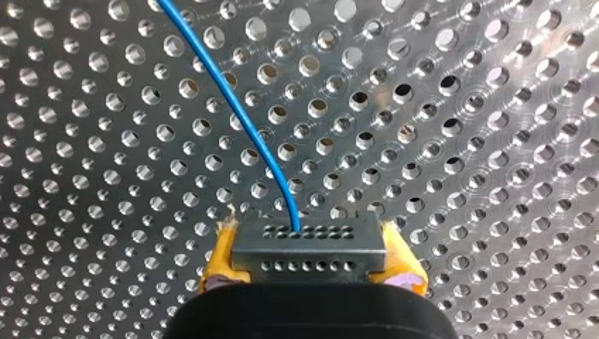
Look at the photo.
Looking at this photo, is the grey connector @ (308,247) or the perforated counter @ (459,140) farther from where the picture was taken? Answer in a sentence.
That would be the perforated counter.
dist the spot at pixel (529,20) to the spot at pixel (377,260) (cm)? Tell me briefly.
Just about 13.0 cm.
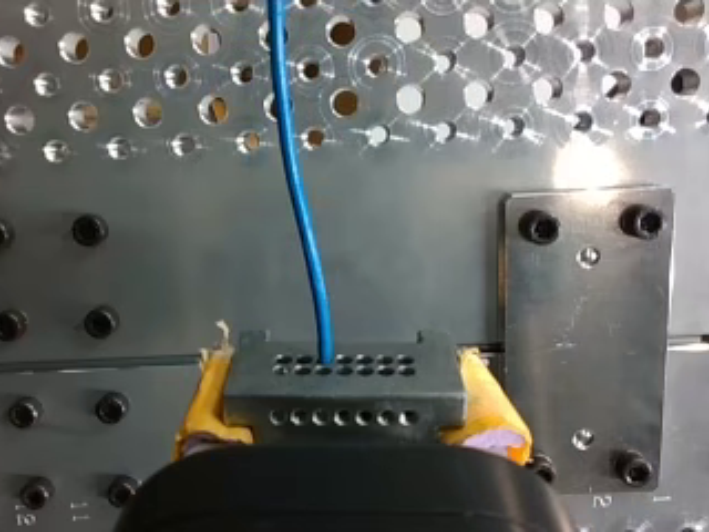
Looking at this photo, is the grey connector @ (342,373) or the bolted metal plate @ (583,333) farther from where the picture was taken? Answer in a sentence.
That would be the bolted metal plate.
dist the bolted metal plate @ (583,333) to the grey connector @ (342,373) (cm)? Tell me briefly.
Just about 12.2 cm.
